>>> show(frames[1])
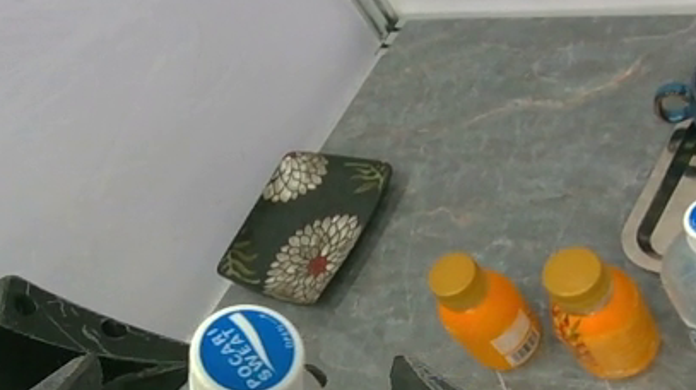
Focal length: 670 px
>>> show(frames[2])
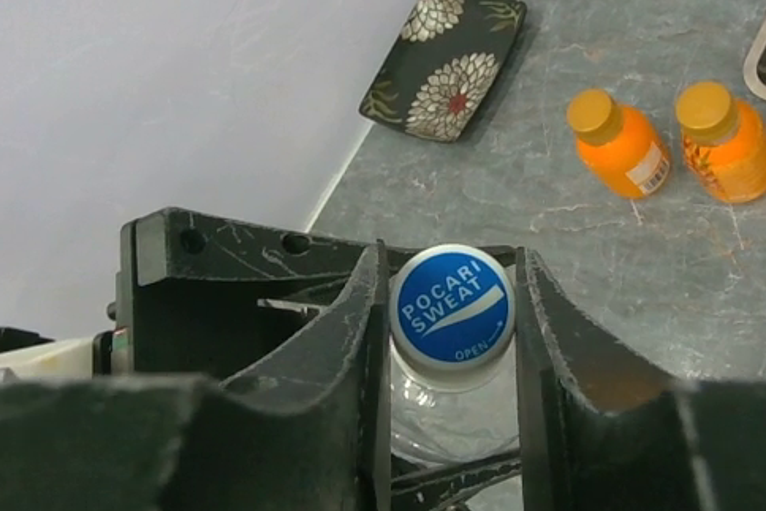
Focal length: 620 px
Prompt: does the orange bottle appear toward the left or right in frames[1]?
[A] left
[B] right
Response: B

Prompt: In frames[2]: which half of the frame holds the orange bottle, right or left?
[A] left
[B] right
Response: B

